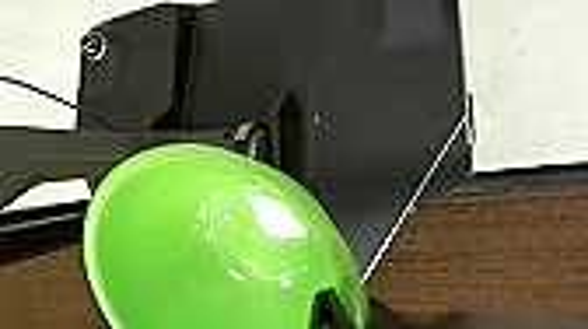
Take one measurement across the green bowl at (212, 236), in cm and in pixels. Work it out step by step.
Physical size ≈ 11.7 cm
Edges: (82, 236), (341, 236)
Size in pixels = 341 - 82 = 259 px
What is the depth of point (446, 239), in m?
0.652
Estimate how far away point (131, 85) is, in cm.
54.7
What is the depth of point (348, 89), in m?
0.411
